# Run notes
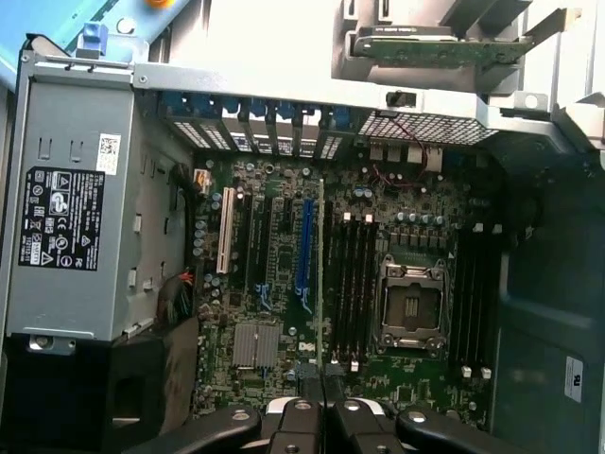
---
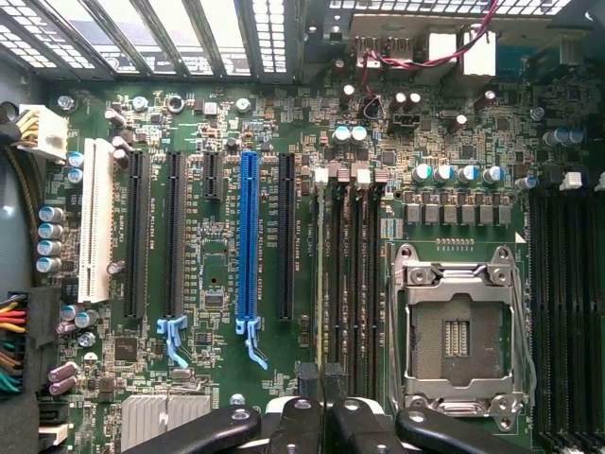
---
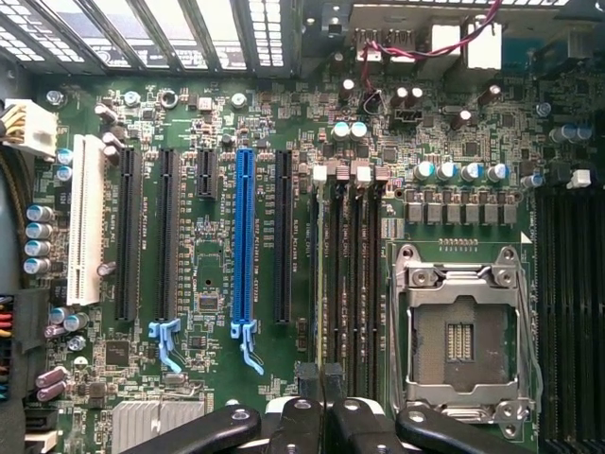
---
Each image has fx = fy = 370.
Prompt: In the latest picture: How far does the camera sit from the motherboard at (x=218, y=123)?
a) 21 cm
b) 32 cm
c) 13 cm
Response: a) 21 cm

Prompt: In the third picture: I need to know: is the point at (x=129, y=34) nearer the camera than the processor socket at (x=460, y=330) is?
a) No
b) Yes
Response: b) Yes

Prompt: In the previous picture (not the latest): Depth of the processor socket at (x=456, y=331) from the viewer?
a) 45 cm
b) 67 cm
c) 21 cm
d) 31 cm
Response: c) 21 cm

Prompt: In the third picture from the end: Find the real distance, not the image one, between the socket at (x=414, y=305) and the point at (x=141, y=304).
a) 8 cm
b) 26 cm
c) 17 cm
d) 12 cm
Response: b) 26 cm

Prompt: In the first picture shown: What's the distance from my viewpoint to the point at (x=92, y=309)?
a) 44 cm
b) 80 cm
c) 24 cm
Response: c) 24 cm

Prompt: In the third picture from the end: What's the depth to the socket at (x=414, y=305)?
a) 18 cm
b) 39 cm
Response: b) 39 cm

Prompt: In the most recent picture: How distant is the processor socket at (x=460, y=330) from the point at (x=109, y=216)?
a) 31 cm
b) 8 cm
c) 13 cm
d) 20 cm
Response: d) 20 cm

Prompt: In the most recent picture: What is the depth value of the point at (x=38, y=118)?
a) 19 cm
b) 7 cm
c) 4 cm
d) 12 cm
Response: a) 19 cm

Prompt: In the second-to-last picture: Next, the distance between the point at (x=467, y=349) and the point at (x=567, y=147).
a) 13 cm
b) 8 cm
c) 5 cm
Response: a) 13 cm

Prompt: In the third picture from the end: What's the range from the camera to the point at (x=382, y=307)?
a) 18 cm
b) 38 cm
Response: b) 38 cm

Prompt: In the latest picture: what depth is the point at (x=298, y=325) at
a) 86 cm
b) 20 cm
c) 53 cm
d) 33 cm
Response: b) 20 cm

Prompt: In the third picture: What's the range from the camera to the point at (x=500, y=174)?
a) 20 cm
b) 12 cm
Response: a) 20 cm

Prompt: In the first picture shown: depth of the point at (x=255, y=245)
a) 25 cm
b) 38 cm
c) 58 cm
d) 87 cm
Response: b) 38 cm

